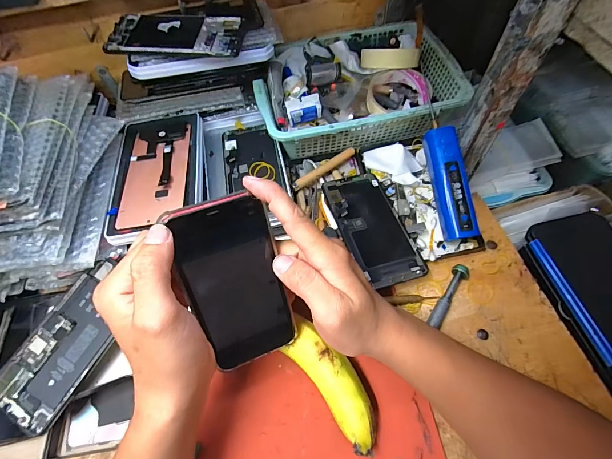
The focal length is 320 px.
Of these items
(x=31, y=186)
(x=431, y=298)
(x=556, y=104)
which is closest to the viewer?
(x=31, y=186)

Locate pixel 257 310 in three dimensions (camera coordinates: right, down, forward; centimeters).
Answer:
(-4.1, 6.9, 27.1)

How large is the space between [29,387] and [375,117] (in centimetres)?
45.2

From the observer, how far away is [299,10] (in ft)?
1.434

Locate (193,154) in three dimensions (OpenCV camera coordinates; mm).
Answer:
(-137, -91, 388)

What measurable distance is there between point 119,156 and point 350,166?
0.294 metres

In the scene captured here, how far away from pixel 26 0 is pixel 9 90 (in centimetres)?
9.1

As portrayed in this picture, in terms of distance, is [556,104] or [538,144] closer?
[538,144]

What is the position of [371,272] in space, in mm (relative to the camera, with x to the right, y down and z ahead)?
(70, 45, 339)

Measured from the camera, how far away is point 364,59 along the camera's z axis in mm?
462

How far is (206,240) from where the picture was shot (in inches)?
9.16

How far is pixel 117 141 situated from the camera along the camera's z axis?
1.294 ft

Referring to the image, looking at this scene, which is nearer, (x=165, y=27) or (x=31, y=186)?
(x=31, y=186)

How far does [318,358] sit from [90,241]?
0.866 feet

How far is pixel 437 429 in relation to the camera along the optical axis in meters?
0.288

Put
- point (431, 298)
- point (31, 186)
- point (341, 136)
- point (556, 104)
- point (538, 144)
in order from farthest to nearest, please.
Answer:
point (556, 104) → point (538, 144) → point (341, 136) → point (431, 298) → point (31, 186)

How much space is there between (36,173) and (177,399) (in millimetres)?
241

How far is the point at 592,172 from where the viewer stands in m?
0.527

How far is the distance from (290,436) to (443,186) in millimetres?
303

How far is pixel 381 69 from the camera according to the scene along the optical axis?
0.438 m

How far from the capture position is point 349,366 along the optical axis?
0.290m

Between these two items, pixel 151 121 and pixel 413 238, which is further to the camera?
pixel 151 121

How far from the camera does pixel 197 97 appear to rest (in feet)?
1.415
